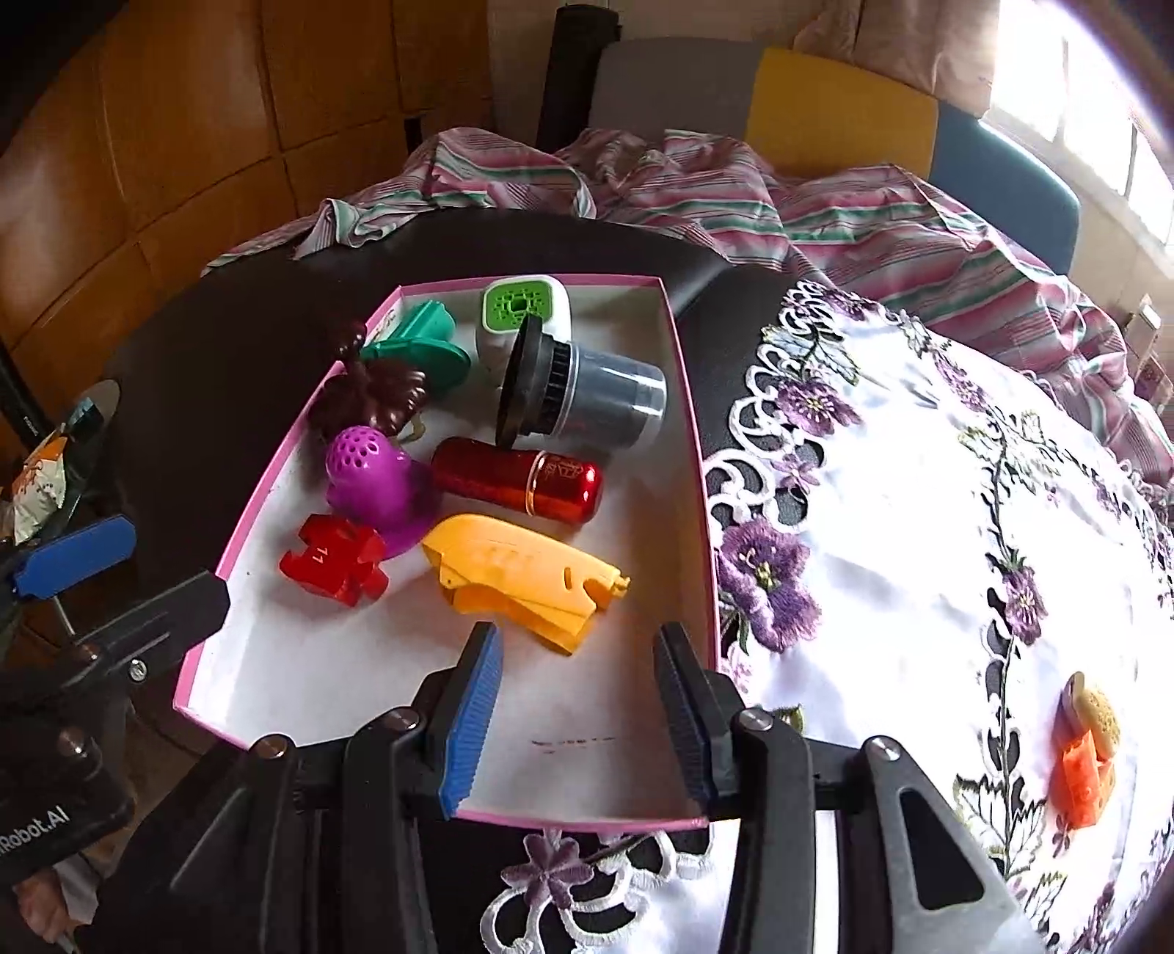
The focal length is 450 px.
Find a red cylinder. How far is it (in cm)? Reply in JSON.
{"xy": [514, 478], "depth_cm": 17.5}
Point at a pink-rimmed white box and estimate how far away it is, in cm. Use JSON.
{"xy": [682, 412], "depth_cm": 19.5}
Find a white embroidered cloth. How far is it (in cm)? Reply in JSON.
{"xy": [918, 514], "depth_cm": 19.8}
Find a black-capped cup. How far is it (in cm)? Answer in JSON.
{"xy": [588, 393], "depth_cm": 17.4}
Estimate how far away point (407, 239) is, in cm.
44.8
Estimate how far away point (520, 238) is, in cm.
41.8
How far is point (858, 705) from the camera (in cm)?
14.1
